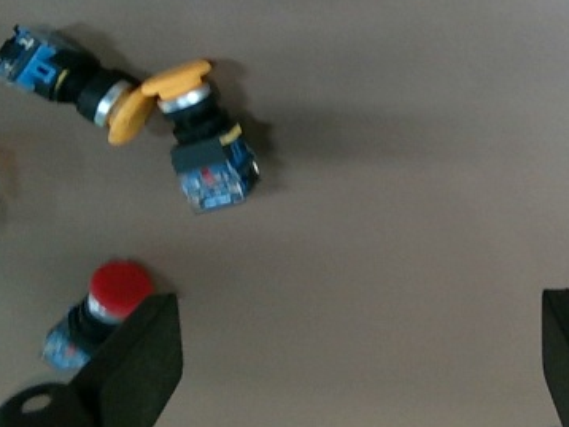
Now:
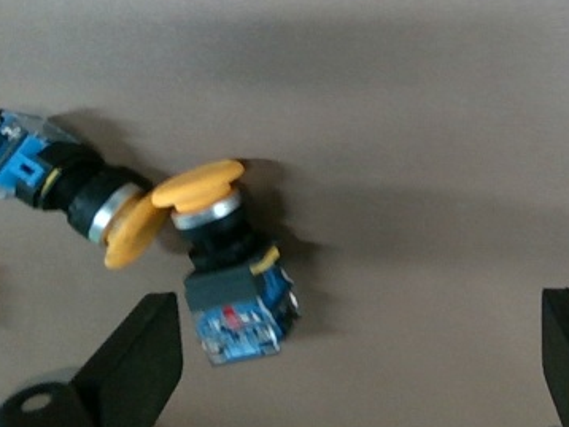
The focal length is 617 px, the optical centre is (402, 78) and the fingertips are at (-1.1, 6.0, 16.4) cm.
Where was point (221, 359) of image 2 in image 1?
[202, 208]
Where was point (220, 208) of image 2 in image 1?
[193, 96]
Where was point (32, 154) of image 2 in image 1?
[45, 59]
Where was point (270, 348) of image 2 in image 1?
[238, 199]
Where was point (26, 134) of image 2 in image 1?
[39, 43]
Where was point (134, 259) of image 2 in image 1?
[131, 138]
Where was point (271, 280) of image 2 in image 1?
[236, 150]
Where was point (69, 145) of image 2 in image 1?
[71, 52]
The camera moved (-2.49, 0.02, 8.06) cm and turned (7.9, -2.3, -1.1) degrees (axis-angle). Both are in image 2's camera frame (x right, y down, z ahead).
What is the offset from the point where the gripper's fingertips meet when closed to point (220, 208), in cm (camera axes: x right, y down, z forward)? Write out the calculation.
Match in image 1: (193, 96)
Lens distortion: small
With the camera's turn undone = (193, 96) rotated by (-7.9, 2.3, 1.1) degrees = (217, 177)
Disparity in y = 177 - 208 = -31 px
Pixels from centre = 177 - 78 = 99 px
Depth = (focal length · move down - pixels from centre · move ahead) / disparity = (617 · 0.02 - 99 · 8.06) / (-31) = (12.34 - 797.94) / (-31) = -785.6 / (-31) = 25.3 cm
Right of the camera = (x - centre x) · depth / focal length = (220 - 402) · 25.3 / 617 = -7.5 cm
Down from the camera = (y - centre y) · depth / focal length = (208 - 78) · 25.3 / 617 = 5.3 cm
Offset = (right, down, depth) - fingertips = (-7.5, 5.3, 25.3) - (-1.1, 6.0, 16.4) = (-6.4, -0.7, 8.9) cm
Would the fingertips close on that exact spot? no
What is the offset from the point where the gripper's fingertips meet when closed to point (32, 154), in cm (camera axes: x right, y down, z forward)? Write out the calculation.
Match in image 1: (45, 59)
Lens distortion: small
With the camera's turn undone = (45, 59) rotated by (-7.9, 2.3, 1.1) degrees = (75, 137)
Disparity in x = 75 - 32 = 43 px
Pixels from centre = 75 - 402 = -327 px
Depth = (focal length · move right - pixels from centre · move ahead) / disparity = (617 · (-2.49) - (-327) · 8.06) / 43 = (-1536.33 - (-2635.62)) / 43 = 1099.29 / 43 = 25.6 cm
Right of the camera ≈ -15.5 cm
Down from the camera ≈ 3.2 cm
Offset = (right, down, depth) - fingertips = (-15.5, 3.2, 25.6) - (-1.1, 6.0, 16.4) = (-14.4, -2.8, 9.2) cm
Would the fingertips close on that exact spot? no
